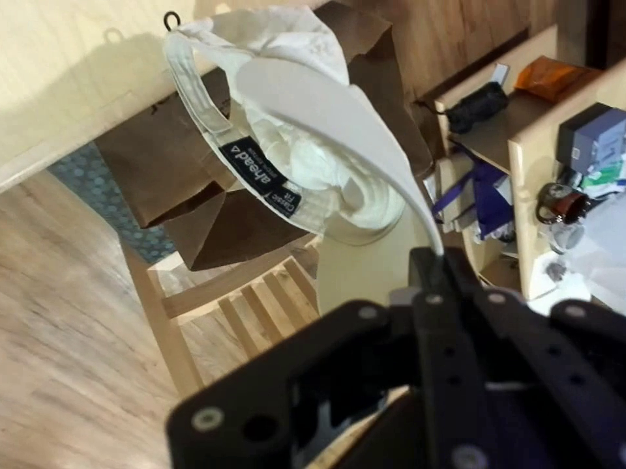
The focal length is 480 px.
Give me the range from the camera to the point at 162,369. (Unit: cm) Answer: 169 centimeters.
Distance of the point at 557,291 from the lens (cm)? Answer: 177 centimeters.
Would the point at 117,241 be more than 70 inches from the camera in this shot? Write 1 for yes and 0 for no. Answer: 0
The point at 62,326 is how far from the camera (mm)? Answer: 1435 millimeters.
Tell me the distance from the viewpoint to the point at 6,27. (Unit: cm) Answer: 37 centimeters.
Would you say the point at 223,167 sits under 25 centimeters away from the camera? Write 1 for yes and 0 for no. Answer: 0
